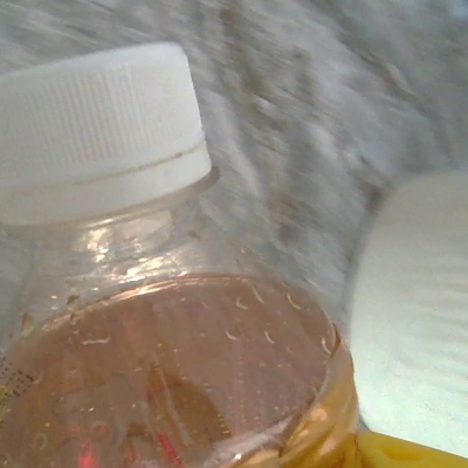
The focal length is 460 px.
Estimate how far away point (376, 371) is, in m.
0.30
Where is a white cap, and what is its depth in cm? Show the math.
Pixel: (95, 135)
Edges: (71, 59), (105, 214)
Apparent size = sqrt((105 - 71)^2 + (214 - 59)^2) = 159 px
Real size: about 2.4 cm
Depth = focal length * real size / apparent size = 460 * 2.4 / 159 = 6.9 cm
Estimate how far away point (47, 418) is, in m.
0.07
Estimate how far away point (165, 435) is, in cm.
6.1
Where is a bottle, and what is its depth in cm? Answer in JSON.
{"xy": [163, 398], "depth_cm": 6.5}
